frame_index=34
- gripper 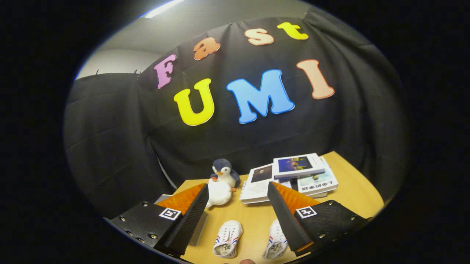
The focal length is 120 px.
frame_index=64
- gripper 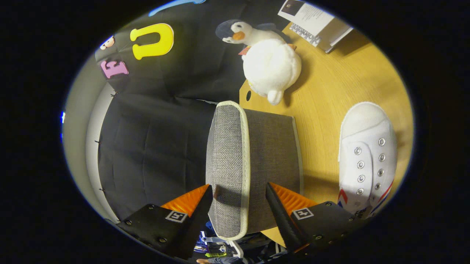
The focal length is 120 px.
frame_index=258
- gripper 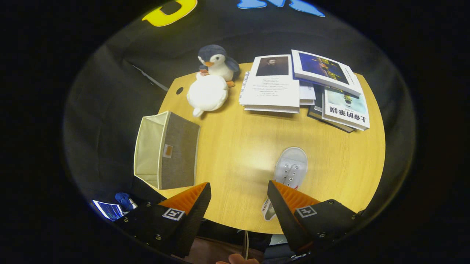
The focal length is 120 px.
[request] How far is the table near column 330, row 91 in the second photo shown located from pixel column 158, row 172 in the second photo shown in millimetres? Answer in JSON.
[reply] {"value_mm": 1122}
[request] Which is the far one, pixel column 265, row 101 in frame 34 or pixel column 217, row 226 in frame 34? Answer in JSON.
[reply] {"value": "pixel column 265, row 101 in frame 34"}
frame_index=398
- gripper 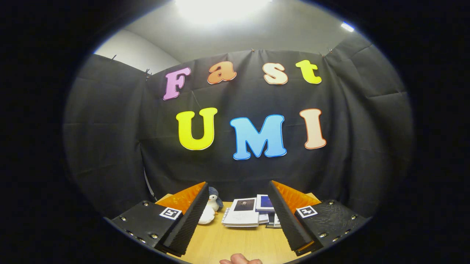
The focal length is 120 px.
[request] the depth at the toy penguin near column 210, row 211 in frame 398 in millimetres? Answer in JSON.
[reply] {"value_mm": 507}
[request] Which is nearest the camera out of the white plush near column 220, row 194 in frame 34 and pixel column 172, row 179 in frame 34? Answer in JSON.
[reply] {"value": "white plush near column 220, row 194 in frame 34"}
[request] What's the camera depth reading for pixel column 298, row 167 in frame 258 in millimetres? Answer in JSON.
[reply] {"value_mm": 265}
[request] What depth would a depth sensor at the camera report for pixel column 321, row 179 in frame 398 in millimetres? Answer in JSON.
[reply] {"value_mm": 697}
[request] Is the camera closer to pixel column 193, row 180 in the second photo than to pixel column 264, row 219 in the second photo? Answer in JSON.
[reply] {"value": false}
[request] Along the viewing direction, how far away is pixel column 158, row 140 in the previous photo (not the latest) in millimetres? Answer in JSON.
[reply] {"value_mm": 454}
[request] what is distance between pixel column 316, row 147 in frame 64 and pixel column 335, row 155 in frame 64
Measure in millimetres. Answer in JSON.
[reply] {"value_mm": 45}
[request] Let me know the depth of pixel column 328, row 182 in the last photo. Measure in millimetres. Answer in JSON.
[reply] {"value_mm": 660}
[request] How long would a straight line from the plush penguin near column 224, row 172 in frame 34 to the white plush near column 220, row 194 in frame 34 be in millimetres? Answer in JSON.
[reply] {"value_mm": 139}
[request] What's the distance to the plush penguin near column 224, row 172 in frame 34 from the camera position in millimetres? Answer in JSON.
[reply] {"value_mm": 599}
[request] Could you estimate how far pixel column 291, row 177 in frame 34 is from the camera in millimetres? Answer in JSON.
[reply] {"value_mm": 451}
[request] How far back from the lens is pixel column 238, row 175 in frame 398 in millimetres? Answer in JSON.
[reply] {"value_mm": 779}
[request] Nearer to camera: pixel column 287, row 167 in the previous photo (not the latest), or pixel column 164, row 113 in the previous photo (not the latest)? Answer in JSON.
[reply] {"value": "pixel column 287, row 167 in the previous photo (not the latest)"}
